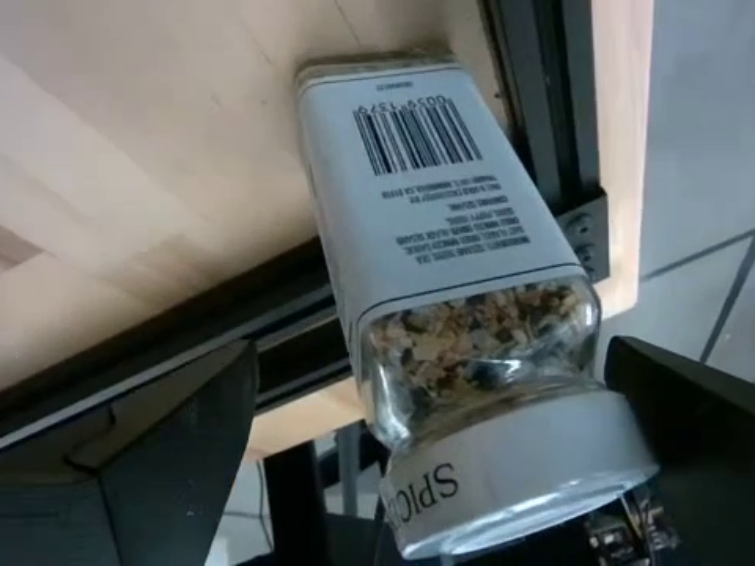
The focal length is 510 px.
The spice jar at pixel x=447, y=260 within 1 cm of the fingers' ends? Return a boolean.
false
